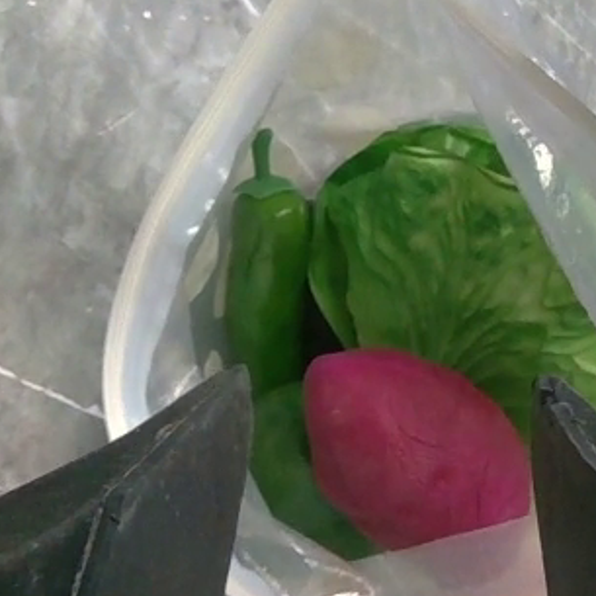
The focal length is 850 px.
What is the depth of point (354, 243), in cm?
24.3
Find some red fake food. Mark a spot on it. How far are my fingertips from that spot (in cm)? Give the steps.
Where the fingertips would meet: at (385, 396), depth ~ 14.9 cm
Red fake food: at (417, 448), depth ~ 21.6 cm
Forward = object depth - fingertip depth = 21.6 - 14.9 = 6.7 cm
Right of the fingertips ~ 0.6 cm
Down from the fingertips ~ 2.2 cm
Distance = sqrt(forward**2 + right**2 + down**2) = sqrt(6.7**2 + 0.6**2 + 2.2**2) = 7.1 cm
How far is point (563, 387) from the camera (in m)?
0.135
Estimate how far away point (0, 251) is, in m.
0.296
